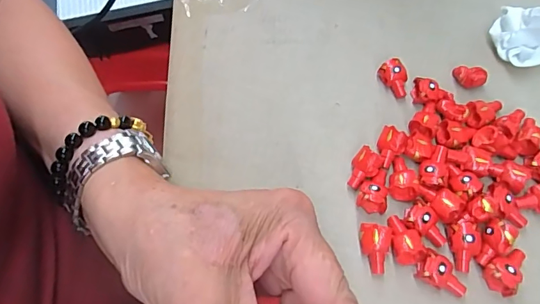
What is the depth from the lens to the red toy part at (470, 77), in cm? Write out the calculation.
Edges: (451, 73), (487, 76)
Real size parallel to the image plane ≈ 2.4 cm
Size in the image = √((487 - 451)² + (76 - 73)²) = 36 px
Focal length ≈ 430 px
Depth = focal length × real size / size in the image = 430 × 2.4 / 36 = 28.7 cm
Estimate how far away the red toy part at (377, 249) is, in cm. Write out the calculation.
Edges: (377, 223), (373, 274)
Real size parallel to the image plane ≈ 2.8 cm
Size in the image = √((377 - 373)² + (274 - 223)²) = 51 px
Depth = focal length × real size / size in the image = 430 × 2.8 / 51 = 23.6 cm
